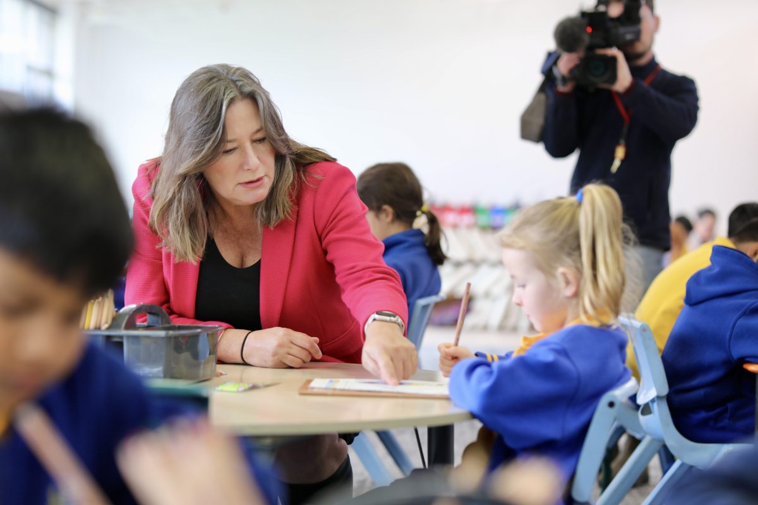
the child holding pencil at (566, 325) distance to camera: 2.47 meters
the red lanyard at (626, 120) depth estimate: 3.83 meters
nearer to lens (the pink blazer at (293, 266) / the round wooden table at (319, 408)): the round wooden table
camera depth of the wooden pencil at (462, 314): 2.55 meters
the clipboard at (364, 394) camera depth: 2.24 meters
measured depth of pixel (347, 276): 2.68 meters
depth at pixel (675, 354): 3.04 meters
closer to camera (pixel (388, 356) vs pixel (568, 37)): pixel (388, 356)
